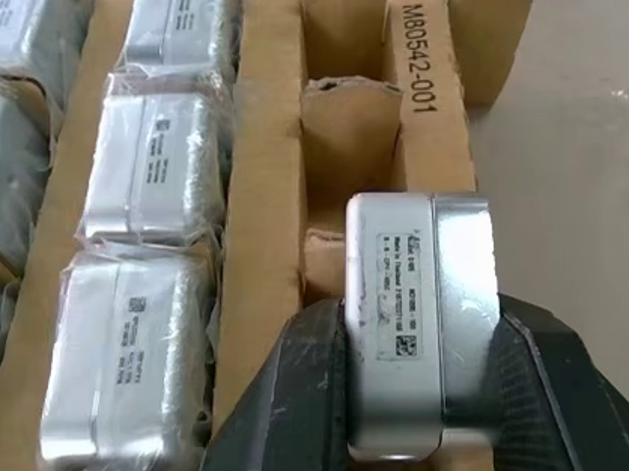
Does the point at (50, 322) lie beyond 6 cm of the camera? Yep.
Does the point at (376, 343) lie beyond 20 cm of the camera? Nope.
Does the point at (515, 367) lie beyond 17 cm of the camera? Nope.
Does the point at (220, 405) lie beyond 20 cm of the camera? Nope.
Does the point at (395, 402) lie beyond 10 cm of the camera? Nope.
Does the point at (167, 39) lie beyond 7 cm of the camera? Yep.
Guess how far the point at (27, 75) is from the lens. About 15.2 cm.
Roughly how far is the point at (220, 405) from the point at (395, 402) in the actual scene? About 4.6 cm.
